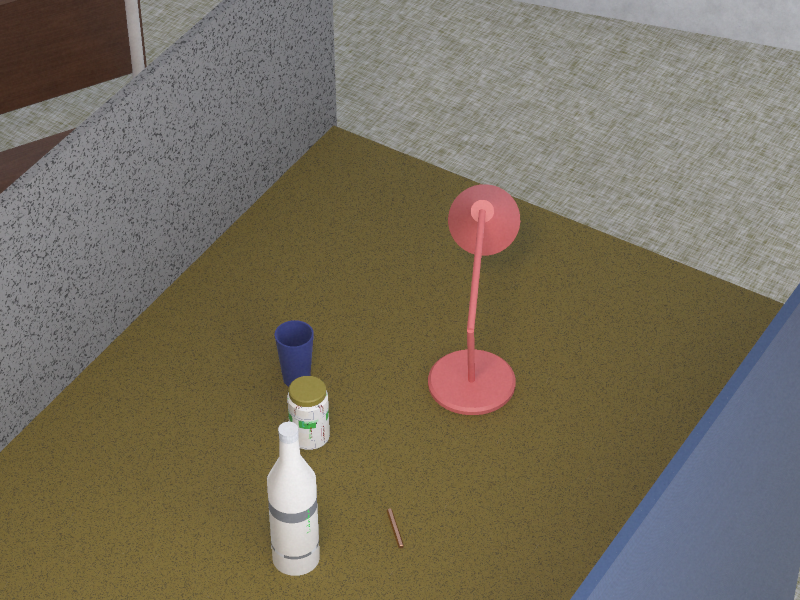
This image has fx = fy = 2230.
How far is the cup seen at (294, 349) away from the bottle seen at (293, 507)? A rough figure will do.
Just about 0.4 meters.
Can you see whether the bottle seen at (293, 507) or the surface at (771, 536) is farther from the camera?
The surface at (771, 536) sits farther back.
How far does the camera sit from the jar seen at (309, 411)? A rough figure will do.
3.7 meters.
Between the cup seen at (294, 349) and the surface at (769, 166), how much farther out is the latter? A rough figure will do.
1.7 meters, approximately.
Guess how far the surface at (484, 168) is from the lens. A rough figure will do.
It's roughly 5.5 meters from the lens.
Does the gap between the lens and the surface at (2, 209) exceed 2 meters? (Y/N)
Y.
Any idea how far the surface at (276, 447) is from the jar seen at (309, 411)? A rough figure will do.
The distance is about 0.1 meters.
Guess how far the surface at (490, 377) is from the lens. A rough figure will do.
It's 3.8 meters away.
